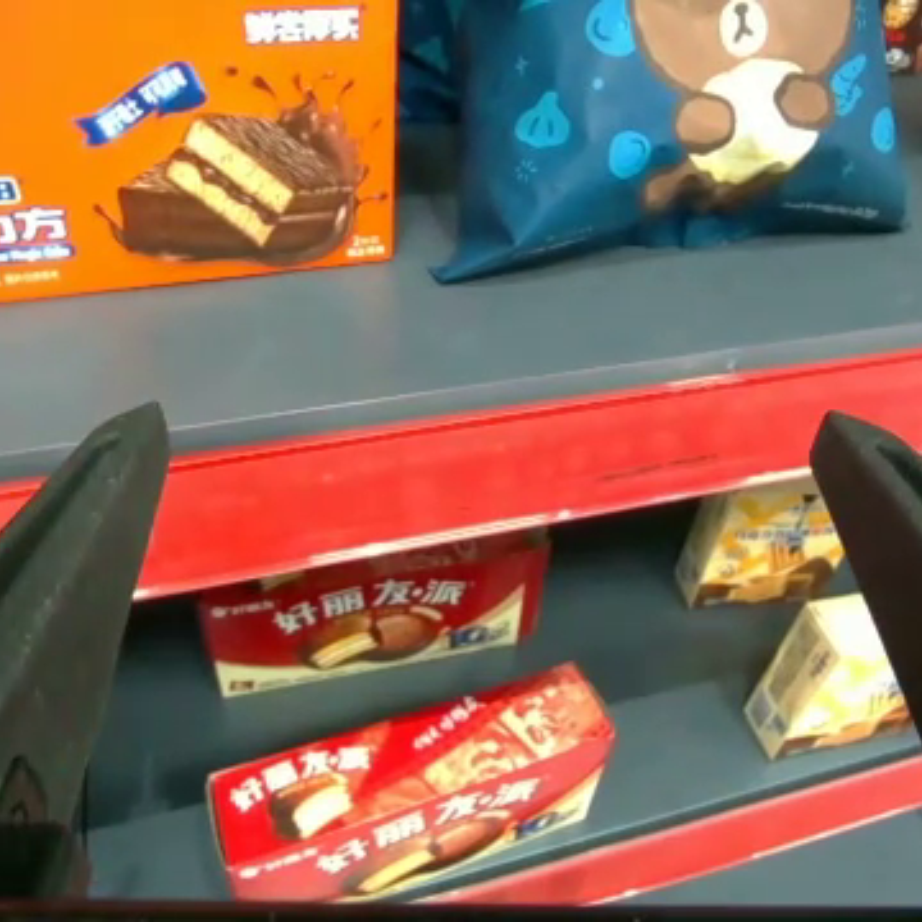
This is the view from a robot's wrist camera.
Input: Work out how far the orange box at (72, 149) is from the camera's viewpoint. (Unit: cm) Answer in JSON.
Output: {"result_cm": 26.3}
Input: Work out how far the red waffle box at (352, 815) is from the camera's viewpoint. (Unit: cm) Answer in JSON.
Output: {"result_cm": 47.3}
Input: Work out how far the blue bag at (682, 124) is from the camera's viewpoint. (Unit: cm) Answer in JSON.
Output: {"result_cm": 28.5}
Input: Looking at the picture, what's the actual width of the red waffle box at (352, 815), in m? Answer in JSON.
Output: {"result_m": 0.103}
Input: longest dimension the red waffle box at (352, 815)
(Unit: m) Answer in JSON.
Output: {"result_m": 0.236}
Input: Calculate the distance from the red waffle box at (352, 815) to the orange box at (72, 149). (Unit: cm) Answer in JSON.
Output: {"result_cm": 37.1}
